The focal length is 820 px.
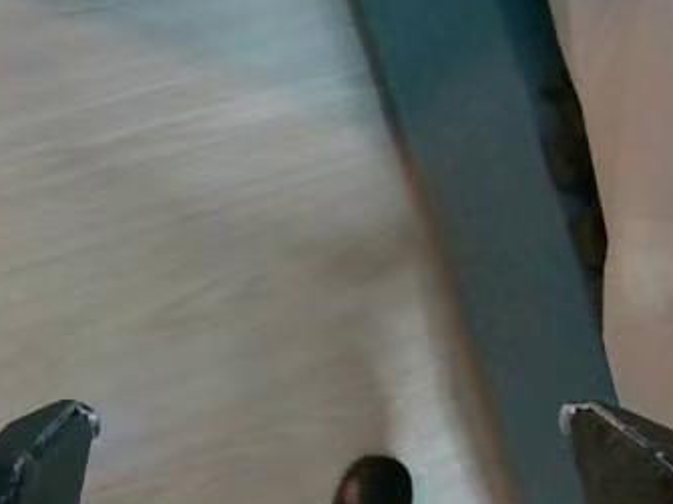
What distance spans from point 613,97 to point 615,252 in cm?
8.8

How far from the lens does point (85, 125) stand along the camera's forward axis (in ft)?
2.246

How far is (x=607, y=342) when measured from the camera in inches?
20.22

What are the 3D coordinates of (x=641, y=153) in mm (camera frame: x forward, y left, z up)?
(452, -160, 52)

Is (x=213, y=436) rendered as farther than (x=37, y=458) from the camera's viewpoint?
Yes

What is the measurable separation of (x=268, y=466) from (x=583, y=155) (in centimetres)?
35.1

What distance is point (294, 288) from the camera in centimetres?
71.9

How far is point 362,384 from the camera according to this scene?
2.370ft

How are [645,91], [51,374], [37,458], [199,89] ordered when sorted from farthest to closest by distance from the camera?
[199,89] > [51,374] > [645,91] > [37,458]

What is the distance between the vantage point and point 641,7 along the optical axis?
1.416ft

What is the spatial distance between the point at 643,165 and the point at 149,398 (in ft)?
1.338

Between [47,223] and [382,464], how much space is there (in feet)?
1.145

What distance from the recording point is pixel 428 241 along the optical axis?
0.772 metres

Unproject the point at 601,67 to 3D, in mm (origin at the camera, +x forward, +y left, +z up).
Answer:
(465, -143, 100)

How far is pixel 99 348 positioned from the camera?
0.648m

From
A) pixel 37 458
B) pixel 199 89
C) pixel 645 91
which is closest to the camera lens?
pixel 37 458

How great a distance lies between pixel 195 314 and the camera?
684 millimetres

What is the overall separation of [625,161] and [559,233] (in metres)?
0.095

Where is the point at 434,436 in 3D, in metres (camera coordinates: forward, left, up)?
(0.734, -0.086, -0.165)

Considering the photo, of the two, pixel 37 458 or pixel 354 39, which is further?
pixel 354 39

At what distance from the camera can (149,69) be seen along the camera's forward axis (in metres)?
0.714

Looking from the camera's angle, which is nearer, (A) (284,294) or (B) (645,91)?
(B) (645,91)

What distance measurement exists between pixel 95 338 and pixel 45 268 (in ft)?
0.228
